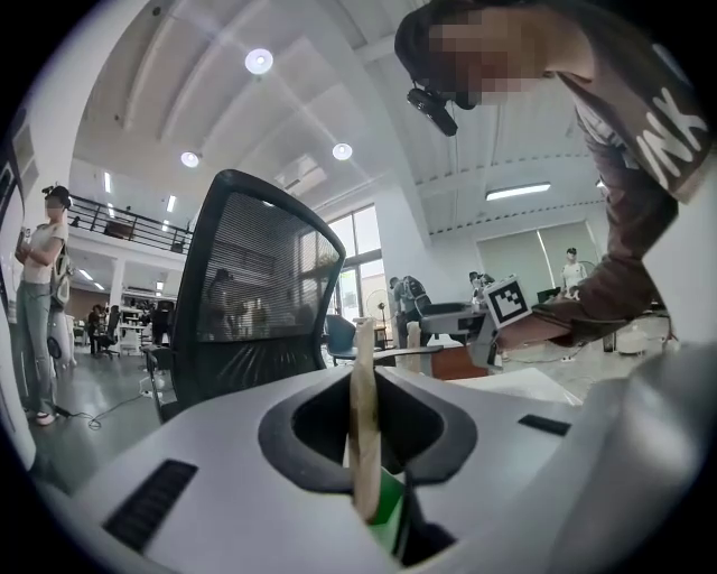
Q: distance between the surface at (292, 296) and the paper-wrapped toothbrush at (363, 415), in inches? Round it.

16 in

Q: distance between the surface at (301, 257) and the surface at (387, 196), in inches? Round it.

197 in

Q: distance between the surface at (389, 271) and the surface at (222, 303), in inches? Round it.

167 in

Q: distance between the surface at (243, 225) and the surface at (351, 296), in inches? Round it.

190 in

